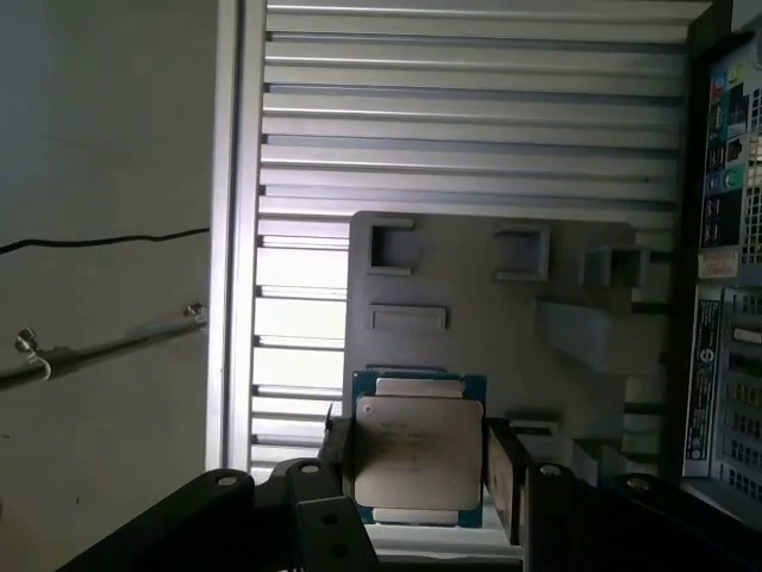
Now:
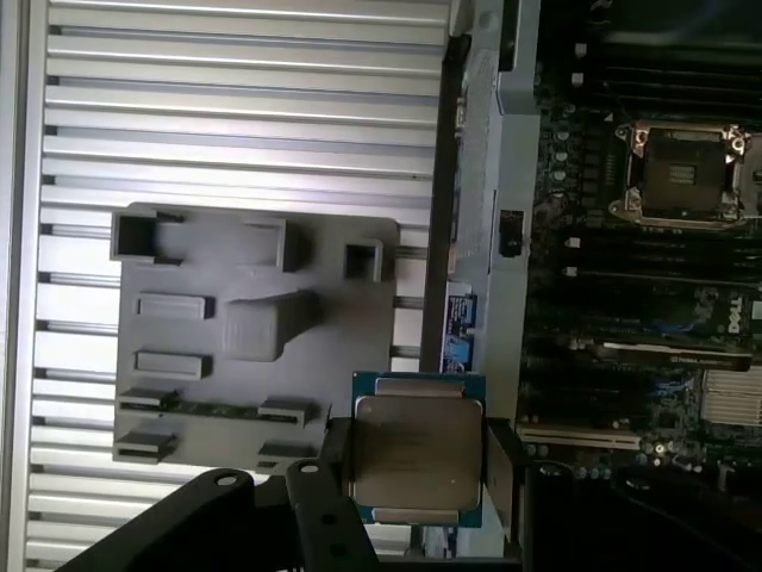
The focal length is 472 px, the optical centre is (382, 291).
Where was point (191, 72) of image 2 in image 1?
[415, 75]
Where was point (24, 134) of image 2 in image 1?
[238, 142]
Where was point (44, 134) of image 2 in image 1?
[262, 143]
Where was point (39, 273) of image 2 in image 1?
[256, 287]
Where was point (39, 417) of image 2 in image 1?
[255, 436]
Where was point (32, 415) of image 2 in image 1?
[251, 433]
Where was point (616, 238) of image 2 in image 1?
out of view
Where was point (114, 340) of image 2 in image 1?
[340, 354]
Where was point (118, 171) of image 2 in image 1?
[340, 178]
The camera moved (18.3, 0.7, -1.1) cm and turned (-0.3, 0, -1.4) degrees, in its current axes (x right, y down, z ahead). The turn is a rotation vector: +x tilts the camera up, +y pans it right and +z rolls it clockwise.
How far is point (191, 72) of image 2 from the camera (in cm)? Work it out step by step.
Match in image 1: (415, 75)
Lens distortion: small
Corrected for the turn = (415, 75) rotated by (0.3, 0, 1.4) degrees = (420, 73)
Parallax in x = 420 - 191 = 229 px
Pixels from centre = 420 - 382 = 38 px
Depth = (focal length * move right - pixels from centre * move ahead) / parallax = (472 * 18.3 - 38 * (-1.1)) / 229 = (8637.6 - (-41.8)) / 229 = 8679.4 / 229 = 37.9 cm
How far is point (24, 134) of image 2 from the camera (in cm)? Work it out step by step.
Match in image 1: (238, 142)
Lens distortion: small
Corrected for the turn = (238, 142) rotated by (0.3, 0, 1.4) degrees = (241, 136)
Parallax in x = 241 - 24 = 217 px
Pixels from centre = 241 - 382 = -141 px
Depth = (focal length * move right - pixels from centre * move ahead) / parallax = (472 * 18.3 - (-141) * (-1.1)) / 217 = (8637.6 - 155.1) / 217 = 8482.5 / 217 = 39.1 cm
